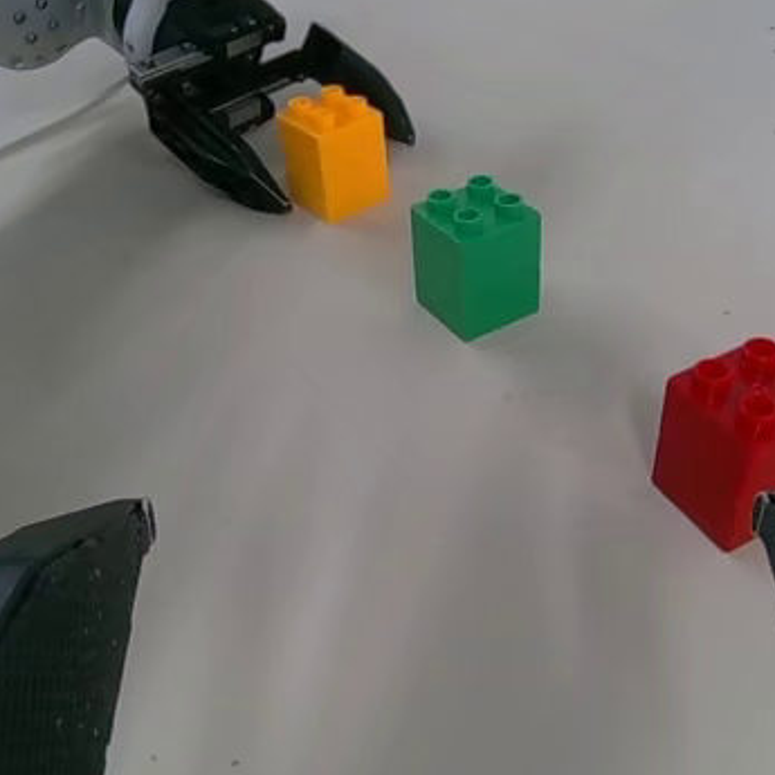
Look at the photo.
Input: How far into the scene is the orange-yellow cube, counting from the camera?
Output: Approximately 342 mm.
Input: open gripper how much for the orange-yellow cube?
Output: It's about 39 mm across.
